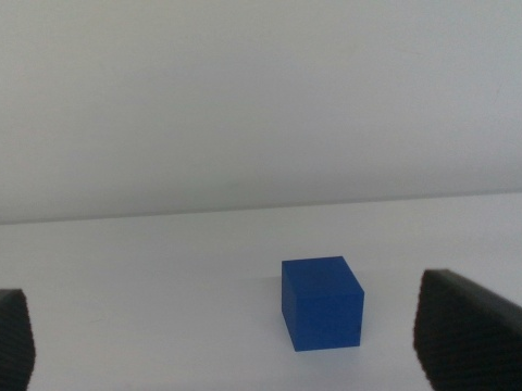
* **lateral correction for the blue cube:** Right.
* **forward gap from the jaw tips along the tool axis to the blue cube:** 20.3 cm.
